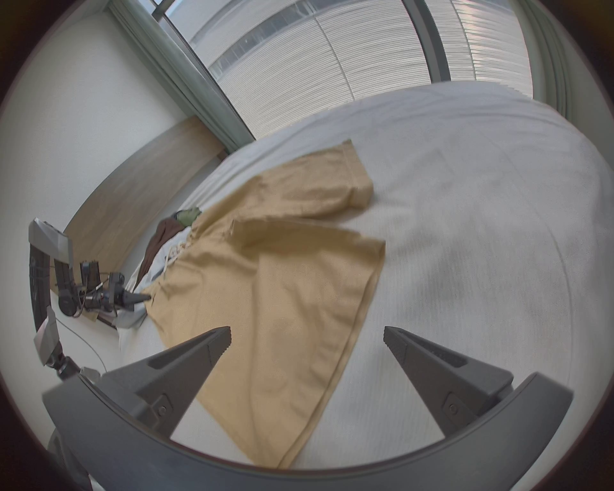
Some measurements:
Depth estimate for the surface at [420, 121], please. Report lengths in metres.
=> Maybe 0.264m.
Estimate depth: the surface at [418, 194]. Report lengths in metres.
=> The camera is 0.157m from the surface at [418, 194].
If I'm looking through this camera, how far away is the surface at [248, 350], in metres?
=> The depth is 0.146m.
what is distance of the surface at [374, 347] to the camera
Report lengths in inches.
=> Estimated at 3.9in.
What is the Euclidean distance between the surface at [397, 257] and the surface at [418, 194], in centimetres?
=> It comes to 8.6cm.
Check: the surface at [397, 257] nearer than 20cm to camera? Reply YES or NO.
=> YES
